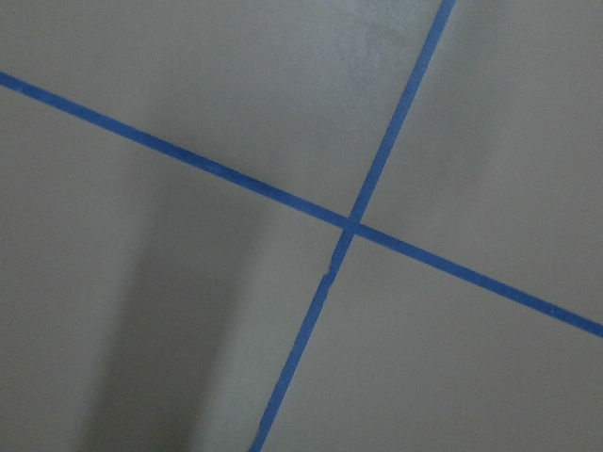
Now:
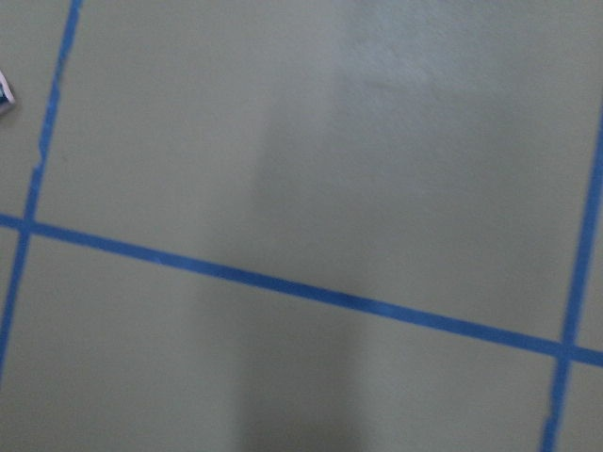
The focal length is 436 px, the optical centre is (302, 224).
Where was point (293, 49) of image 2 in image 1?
out of view
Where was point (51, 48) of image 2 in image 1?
out of view
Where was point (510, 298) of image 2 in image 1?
[316, 173]
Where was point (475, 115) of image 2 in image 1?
out of view
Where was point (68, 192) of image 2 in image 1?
out of view
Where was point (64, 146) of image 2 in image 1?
out of view
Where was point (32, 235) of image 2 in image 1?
out of view
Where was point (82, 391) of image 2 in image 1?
out of view
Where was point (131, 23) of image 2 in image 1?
out of view
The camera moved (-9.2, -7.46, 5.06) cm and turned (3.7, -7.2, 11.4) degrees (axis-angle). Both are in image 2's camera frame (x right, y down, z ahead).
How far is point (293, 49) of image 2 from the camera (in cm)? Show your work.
In image 1: out of view, so can't triangulate
Depth ≈ 32.1 cm
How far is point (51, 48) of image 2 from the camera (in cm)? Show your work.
In image 1: out of view, so can't triangulate
Depth ≈ 34.7 cm
